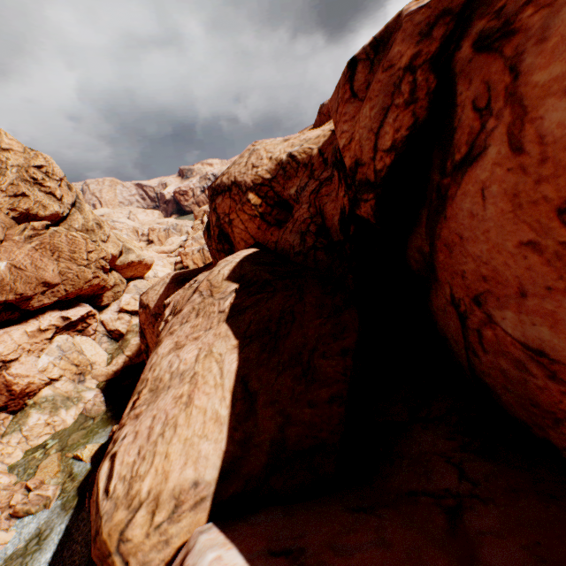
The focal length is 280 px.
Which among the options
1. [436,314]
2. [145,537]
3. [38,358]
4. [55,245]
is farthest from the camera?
[55,245]

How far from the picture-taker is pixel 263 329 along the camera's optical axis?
980 centimetres

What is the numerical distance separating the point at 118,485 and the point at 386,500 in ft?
22.2

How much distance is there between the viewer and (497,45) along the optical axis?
5.35 metres

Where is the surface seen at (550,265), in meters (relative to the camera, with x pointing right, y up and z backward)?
(4.62, 0.30, -4.89)

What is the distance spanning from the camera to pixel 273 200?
16.8 m

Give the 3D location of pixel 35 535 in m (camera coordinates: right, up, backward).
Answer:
(-17.70, -18.08, -20.27)

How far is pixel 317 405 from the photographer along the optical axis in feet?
25.5

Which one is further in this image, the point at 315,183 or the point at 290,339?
the point at 315,183

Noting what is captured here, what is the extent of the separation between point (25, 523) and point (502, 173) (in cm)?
3579

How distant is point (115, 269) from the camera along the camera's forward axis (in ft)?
152

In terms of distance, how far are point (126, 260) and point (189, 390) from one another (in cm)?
4467

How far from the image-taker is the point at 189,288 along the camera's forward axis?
56.5 ft

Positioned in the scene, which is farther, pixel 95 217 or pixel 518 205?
pixel 95 217

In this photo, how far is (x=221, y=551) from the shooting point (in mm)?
5246

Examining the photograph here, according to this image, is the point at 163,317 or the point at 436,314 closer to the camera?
the point at 436,314

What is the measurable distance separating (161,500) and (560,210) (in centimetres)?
1018

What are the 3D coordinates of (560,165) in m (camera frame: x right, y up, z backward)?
(4.40, 1.86, -4.50)

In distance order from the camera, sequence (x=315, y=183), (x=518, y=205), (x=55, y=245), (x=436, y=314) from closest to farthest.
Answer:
(x=518, y=205) < (x=436, y=314) < (x=315, y=183) < (x=55, y=245)

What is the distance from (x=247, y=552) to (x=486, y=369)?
21.5ft

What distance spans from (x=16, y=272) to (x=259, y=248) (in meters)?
32.4

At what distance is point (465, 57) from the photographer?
5.92m

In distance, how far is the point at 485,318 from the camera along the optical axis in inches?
263
